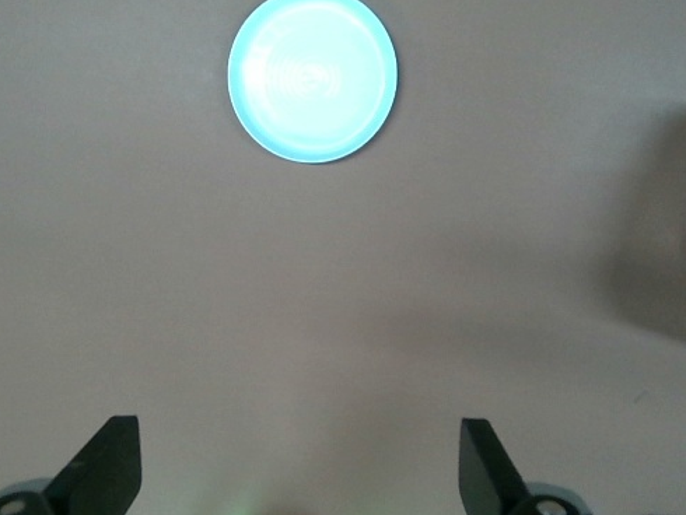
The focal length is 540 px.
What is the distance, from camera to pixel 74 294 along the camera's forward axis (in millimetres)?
673

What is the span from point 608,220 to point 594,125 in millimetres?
108

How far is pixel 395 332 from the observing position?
65.7 cm

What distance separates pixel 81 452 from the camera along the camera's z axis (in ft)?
0.424

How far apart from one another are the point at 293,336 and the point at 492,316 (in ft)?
0.785

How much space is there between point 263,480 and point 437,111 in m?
0.512

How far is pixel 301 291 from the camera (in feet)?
2.145

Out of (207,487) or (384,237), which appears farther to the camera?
(207,487)

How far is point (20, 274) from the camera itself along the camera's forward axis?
0.672 metres

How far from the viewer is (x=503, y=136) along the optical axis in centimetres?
60.1

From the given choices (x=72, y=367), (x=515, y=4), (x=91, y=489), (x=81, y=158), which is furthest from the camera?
(x=72, y=367)

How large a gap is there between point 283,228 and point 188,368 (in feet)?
0.720

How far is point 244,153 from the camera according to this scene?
623 millimetres

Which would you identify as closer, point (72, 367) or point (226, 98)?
point (226, 98)

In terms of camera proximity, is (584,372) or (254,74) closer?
(254,74)

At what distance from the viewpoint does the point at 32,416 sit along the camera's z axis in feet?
2.340

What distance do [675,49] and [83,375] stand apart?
793 millimetres

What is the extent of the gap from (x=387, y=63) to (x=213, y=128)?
8.24 inches

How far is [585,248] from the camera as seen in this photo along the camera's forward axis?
0.622 meters

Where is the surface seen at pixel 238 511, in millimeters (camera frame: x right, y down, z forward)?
(-139, 338, 724)

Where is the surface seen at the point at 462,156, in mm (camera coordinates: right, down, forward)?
(134, -114, 609)

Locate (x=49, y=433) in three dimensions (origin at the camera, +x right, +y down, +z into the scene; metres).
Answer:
(-0.391, 0.234, 0.717)

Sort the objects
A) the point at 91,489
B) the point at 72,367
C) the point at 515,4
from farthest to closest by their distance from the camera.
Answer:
the point at 72,367, the point at 515,4, the point at 91,489
